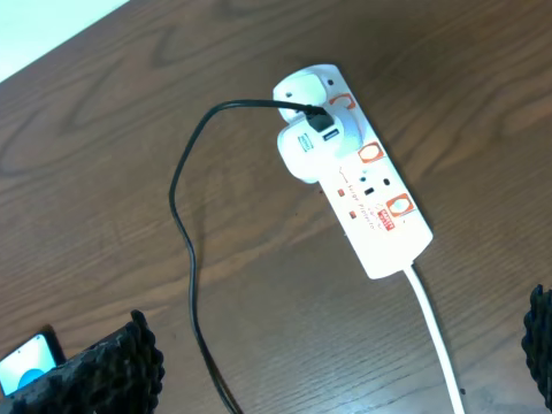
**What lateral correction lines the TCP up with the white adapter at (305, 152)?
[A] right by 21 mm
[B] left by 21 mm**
B

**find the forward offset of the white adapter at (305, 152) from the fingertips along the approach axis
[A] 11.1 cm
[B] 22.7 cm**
B

